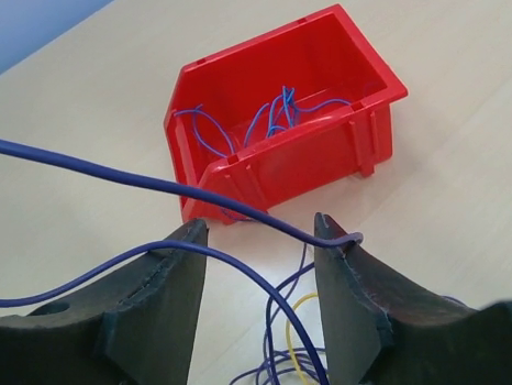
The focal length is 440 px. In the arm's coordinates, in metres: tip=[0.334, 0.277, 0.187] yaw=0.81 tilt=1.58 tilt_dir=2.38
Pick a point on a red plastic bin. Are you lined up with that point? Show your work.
Red plastic bin: pixel (320, 54)
Spot straight below the gripper: (326, 365)
Gap right in the image ≈ 0.023 m
Gap up in the image ≈ 0.236 m
Image right, in the arm's axes = (cos(yaw), sin(yaw)) = (cos(0.81), sin(0.81)) = (0.689, 0.724)
Image up, in the arm's axes = (-sin(yaw), cos(yaw)) = (-0.724, 0.689)
Move = gap right × image right + gap up × image up = 0.023 × (0.689, 0.724) + 0.236 × (-0.724, 0.689) = (-0.155, 0.179) m
New position = tip + move = (0.334, 0.277) + (-0.155, 0.179) = (0.179, 0.456) m
Length of the move = √((-0.155)² + 0.179²) = 0.237 m
Lined up (within 0.02 m)? 0.237 ≥ 0.02, so no
